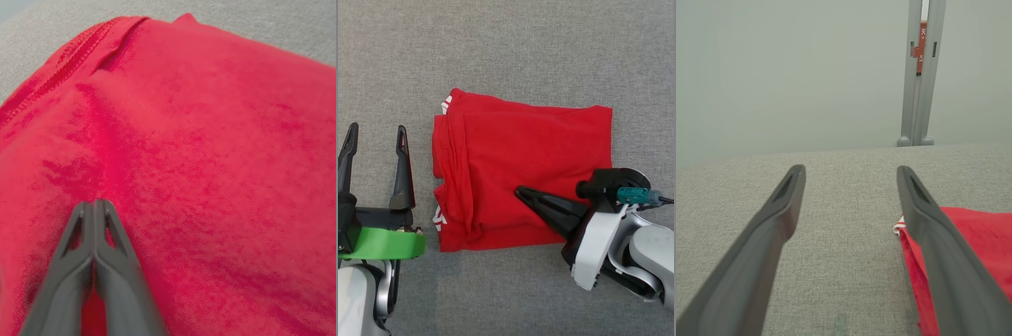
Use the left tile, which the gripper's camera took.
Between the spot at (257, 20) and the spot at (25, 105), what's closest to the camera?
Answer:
the spot at (25, 105)
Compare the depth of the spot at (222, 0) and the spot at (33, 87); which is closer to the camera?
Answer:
the spot at (33, 87)
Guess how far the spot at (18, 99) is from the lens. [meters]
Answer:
0.16 m
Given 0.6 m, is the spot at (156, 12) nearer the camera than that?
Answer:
yes
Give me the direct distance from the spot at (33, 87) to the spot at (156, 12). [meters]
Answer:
0.17 m
